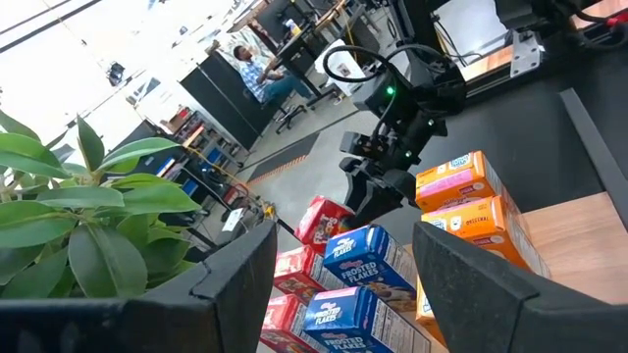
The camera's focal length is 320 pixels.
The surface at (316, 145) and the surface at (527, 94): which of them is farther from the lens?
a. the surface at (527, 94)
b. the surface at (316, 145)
b.
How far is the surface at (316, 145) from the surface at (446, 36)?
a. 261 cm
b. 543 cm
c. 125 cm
a.
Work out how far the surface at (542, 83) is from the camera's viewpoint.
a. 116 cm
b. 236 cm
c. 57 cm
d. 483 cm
c.
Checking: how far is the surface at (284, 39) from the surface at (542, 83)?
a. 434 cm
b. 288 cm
a.
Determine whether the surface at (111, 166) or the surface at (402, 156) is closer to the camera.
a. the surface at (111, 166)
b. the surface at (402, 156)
a.
